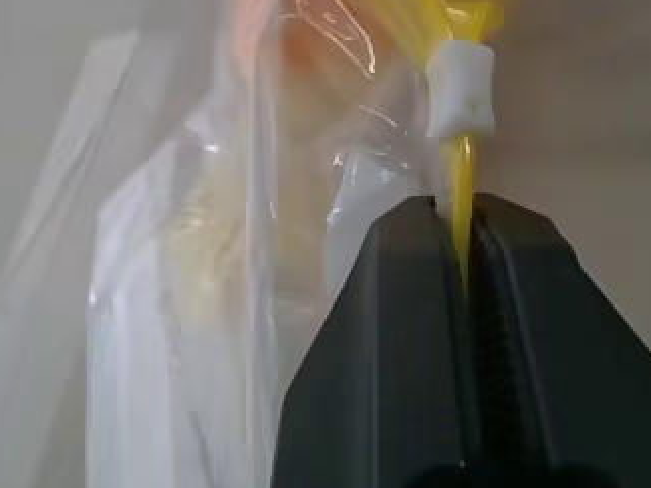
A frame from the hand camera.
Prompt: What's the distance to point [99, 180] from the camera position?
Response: 29.5 centimeters

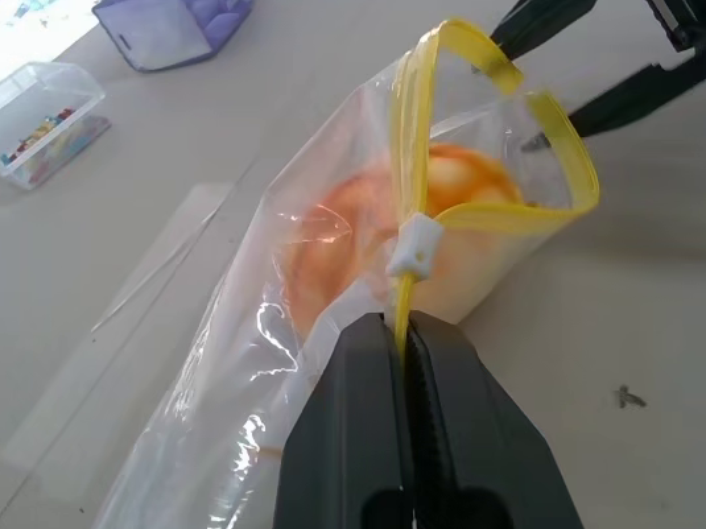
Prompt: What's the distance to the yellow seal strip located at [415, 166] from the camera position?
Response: 10.7 centimeters

